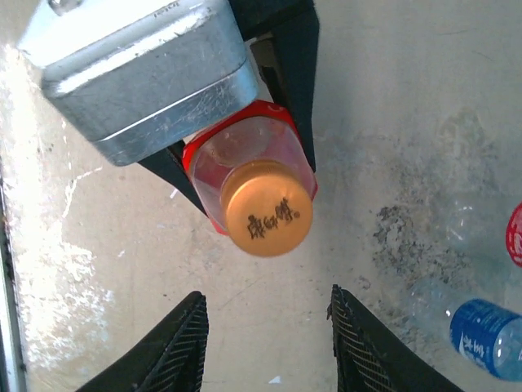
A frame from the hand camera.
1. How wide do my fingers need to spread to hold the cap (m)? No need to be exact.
0.03
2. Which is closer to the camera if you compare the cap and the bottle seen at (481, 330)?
cap
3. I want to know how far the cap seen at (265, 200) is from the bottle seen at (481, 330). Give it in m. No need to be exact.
0.32
